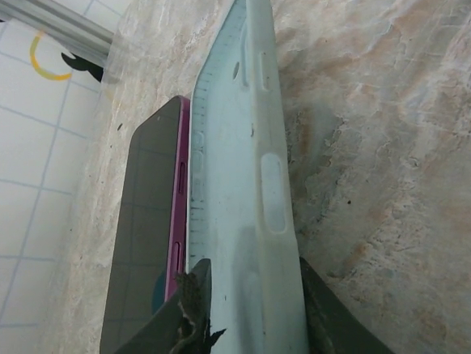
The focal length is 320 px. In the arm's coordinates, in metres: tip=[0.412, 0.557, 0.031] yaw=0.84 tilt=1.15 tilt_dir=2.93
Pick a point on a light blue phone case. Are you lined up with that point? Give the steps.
Light blue phone case: at (235, 168)
Going straight down, the gripper lands at: (258, 276)
Gap right in the picture ~ -0.015 m
Gap up in the picture ~ 0.042 m
Picture right, in the arm's axes = (cos(yaw), sin(yaw)) = (cos(0.84), sin(0.84)) = (0.667, 0.745)
Picture up, in the arm's axes = (-sin(yaw), cos(yaw)) = (-0.745, 0.667)
Move = gap right * picture right + gap up * picture up = -0.015 * (0.667, 0.745) + 0.042 * (-0.745, 0.667) = (-0.041, 0.017) m
New position = tip + move = (0.412, 0.557) + (-0.041, 0.017) = (0.371, 0.574) m
Length of the move = sqrt((-0.041)**2 + 0.017**2) = 0.044 m
Lined up (within 0.02 m)? 0.044 >= 0.02, so no
